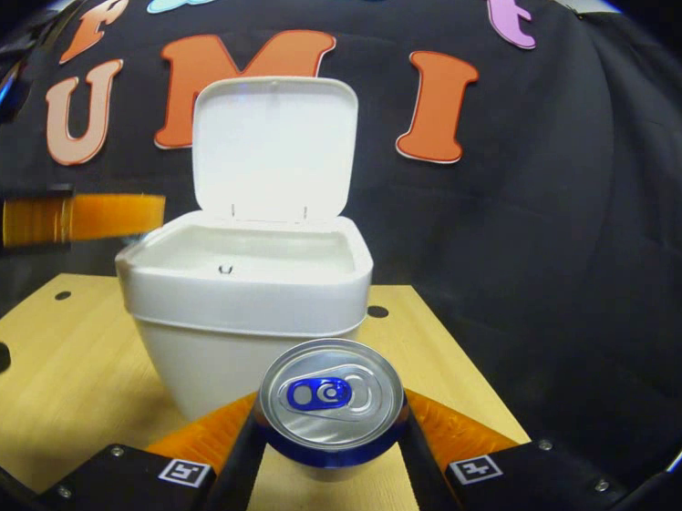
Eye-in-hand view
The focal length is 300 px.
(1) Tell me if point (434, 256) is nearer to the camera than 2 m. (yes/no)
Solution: Yes
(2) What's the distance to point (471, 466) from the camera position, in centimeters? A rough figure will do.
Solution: Approx. 6 cm
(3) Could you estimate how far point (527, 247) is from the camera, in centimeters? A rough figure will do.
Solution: Approx. 69 cm
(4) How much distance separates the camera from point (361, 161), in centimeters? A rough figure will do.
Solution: Approx. 60 cm
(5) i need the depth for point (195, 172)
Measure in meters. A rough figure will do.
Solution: Approx. 0.33 m
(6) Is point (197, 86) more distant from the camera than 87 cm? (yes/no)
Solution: No
